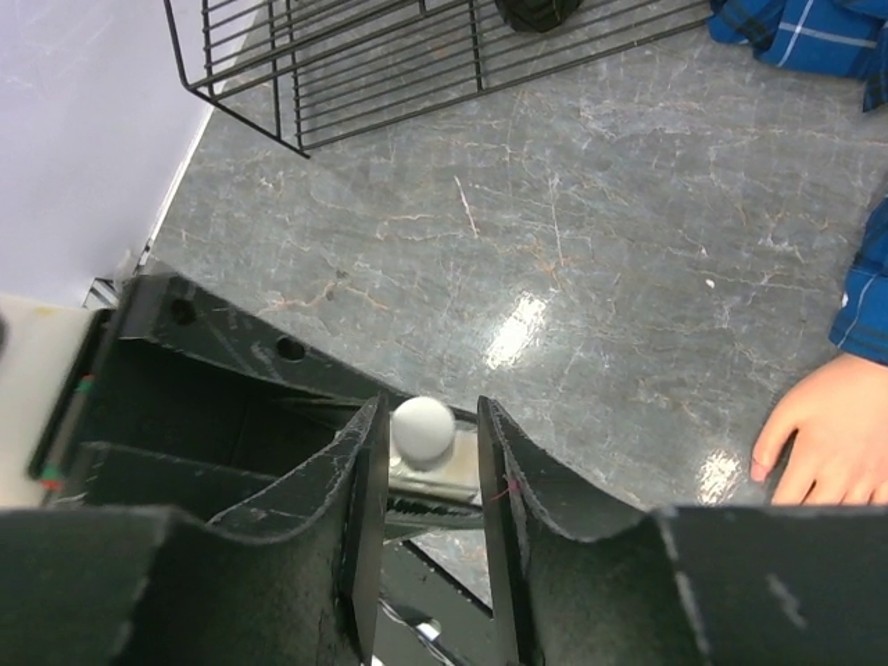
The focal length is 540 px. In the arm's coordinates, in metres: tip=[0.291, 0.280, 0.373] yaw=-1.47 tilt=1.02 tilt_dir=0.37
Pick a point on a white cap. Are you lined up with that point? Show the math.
White cap: pixel (423, 423)
Spot straight below the gripper: (445, 408)
Error right in the picture ≈ -0.005 m
Error up in the picture ≈ -0.004 m
Picture right, in the arm's axes = (cos(yaw), sin(yaw)) = (cos(-1.47), sin(-1.47)) = (0.101, -0.995)
Picture up, in the arm's axes = (-sin(yaw), cos(yaw)) = (0.995, 0.101)
Move = error right × picture right + error up × picture up = -0.005 × (0.101, -0.995) + (-0.004) × (0.995, 0.101) = (-0.004, 0.005) m
Target = tip + move = (0.291, 0.280) + (-0.004, 0.005) = (0.287, 0.285) m
Distance to move = √((-0.004)² + 0.005²) = 0.006 m
Lined up (within 0.02 m)? 0.006 < 0.02, so yes
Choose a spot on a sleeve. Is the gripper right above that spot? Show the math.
Sleeve: pixel (858, 333)
Spot straight below the gripper: (445, 408)
Error right in the picture ≈ 0.179 m
Error up in the picture ≈ 0.042 m
Picture right, in the arm's axes = (cos(yaw), sin(yaw)) = (cos(-1.47), sin(-1.47)) = (0.101, -0.995)
Picture up, in the arm's axes = (-sin(yaw), cos(yaw)) = (0.995, 0.101)
Move = error right × picture right + error up × picture up = 0.179 × (0.101, -0.995) + 0.042 × (0.995, 0.101) = (0.060, -0.174) m
Target = tip + move = (0.291, 0.280) + (0.060, -0.174) = (0.351, 0.106) m
Distance to move = √(0.060² + (-0.174)²) = 0.184 m
Lined up (within 0.02 m)? 0.184 ≥ 0.02, so no
